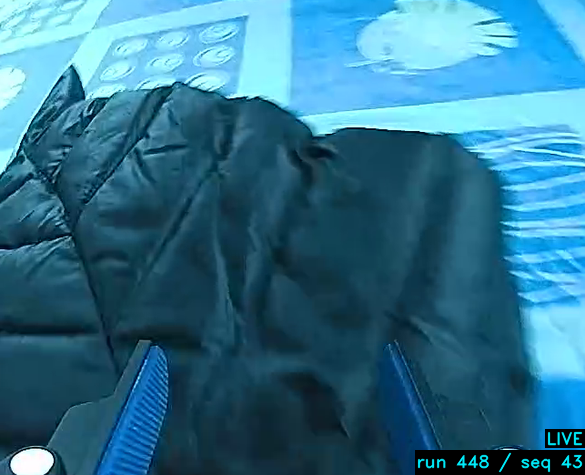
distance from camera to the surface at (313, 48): 0.488 metres
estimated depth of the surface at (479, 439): 0.082 metres
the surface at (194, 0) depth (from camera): 0.615 metres
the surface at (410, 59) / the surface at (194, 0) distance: 0.301 metres
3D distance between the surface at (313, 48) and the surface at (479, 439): 0.454 metres
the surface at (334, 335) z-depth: 0.261 metres
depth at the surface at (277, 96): 0.446 metres
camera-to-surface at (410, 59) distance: 0.451 metres
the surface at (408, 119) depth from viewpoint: 0.396 metres
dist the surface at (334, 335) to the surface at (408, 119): 0.199 metres
